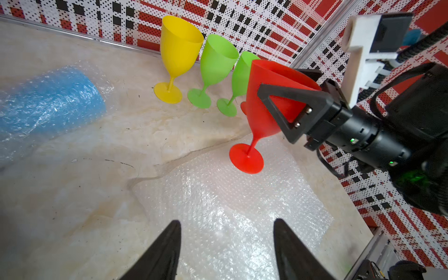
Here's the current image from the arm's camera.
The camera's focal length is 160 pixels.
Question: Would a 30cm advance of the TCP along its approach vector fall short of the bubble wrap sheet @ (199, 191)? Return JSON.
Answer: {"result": false}

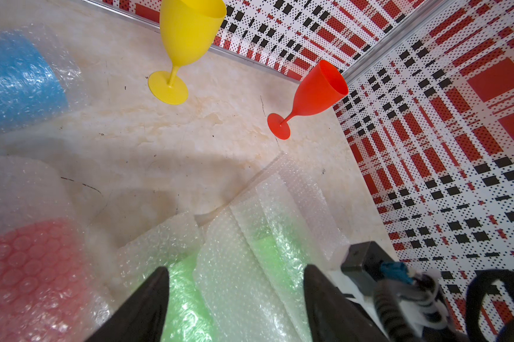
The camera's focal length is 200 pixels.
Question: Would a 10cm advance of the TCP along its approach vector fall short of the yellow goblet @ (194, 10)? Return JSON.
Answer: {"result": true}

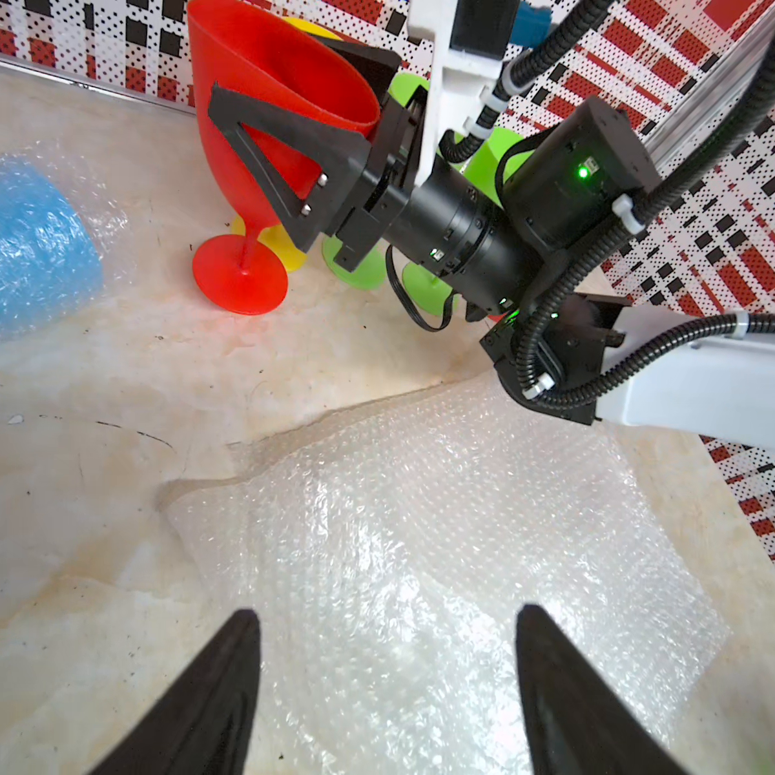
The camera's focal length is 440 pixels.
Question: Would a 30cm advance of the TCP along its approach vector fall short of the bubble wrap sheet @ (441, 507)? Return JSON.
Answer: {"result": false}

